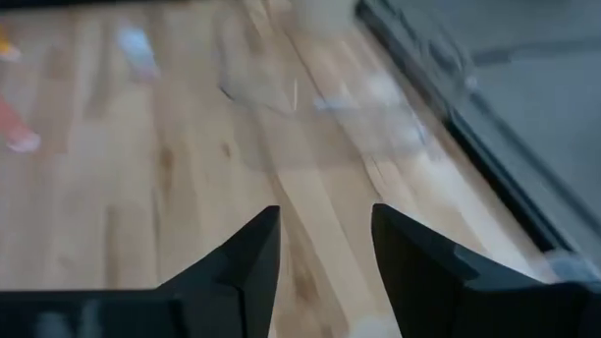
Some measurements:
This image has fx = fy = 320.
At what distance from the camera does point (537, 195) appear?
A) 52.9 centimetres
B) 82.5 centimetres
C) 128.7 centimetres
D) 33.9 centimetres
D)
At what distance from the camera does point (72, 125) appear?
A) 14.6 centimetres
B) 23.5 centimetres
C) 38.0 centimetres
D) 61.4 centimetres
C)
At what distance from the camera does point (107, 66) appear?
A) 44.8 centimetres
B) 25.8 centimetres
A)
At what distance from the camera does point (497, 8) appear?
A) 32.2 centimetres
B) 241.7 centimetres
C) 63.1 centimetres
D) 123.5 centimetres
B)
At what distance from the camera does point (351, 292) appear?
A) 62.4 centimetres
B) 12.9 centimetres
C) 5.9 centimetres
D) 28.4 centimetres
D)
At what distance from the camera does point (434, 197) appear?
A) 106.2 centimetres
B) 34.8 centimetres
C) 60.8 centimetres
B)
